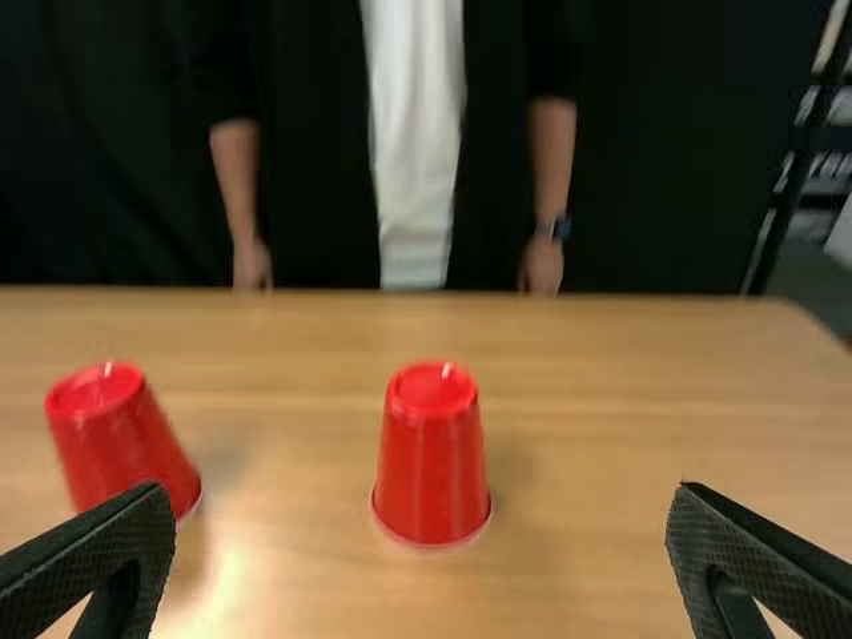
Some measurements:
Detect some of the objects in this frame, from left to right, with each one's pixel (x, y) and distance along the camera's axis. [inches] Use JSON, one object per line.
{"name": "red plastic cup", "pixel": [111, 433], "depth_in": 13.6}
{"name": "red plastic cup", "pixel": [430, 487], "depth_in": 13.8}

